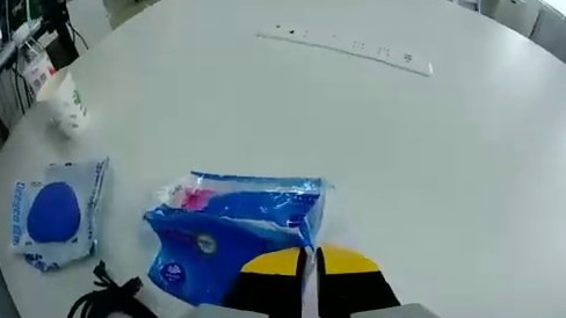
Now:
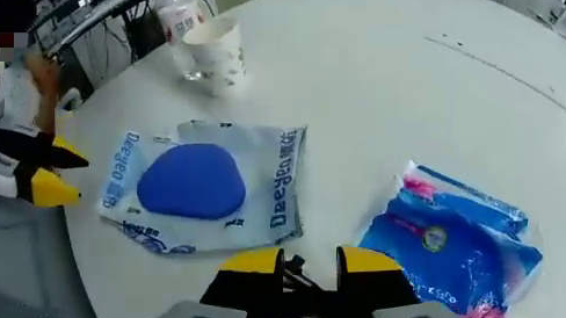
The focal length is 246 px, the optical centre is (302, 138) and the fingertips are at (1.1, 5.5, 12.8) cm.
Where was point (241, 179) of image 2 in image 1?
[78, 206]
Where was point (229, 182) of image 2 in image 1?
[70, 210]
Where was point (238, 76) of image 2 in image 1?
[79, 117]
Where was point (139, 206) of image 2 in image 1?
[30, 239]
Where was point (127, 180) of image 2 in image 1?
[22, 221]
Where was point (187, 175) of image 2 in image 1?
[49, 210]
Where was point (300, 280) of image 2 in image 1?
[105, 279]
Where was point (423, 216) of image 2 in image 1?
[187, 224]
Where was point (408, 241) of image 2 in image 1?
[185, 246]
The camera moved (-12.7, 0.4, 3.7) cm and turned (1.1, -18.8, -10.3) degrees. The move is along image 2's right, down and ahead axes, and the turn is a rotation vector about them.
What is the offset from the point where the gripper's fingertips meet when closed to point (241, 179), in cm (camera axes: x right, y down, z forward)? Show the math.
Same point in image 1: (78, 206)
Lens distortion: too large to triangulate
Depth by eye ≈ 19.3 cm
Right of the camera = (x - centre x) · depth / focal length = (241 - 302) · 19.3 / 246 = -4.8 cm
Down from the camera = (y - centre y) · depth / focal length = (179 - 138) · 19.3 / 246 = 3.2 cm
Offset = (right, down, depth) - fingertips = (-4.8, 3.2, 19.3) - (1.1, 5.5, 12.8) = (-5.9, -2.3, 6.5) cm
Between the fingers? no
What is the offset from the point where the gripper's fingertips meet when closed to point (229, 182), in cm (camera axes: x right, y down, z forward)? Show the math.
Same point in image 1: (70, 210)
Lens distortion: too large to triangulate
Depth by eye ≈ 19.0 cm
Right of the camera ≈ -5.9 cm
Down from the camera ≈ 3.6 cm
Offset = (right, down, depth) - fingertips = (-5.9, 3.6, 19.0) - (1.1, 5.5, 12.8) = (-7.0, -1.9, 6.2) cm
Between the fingers? no
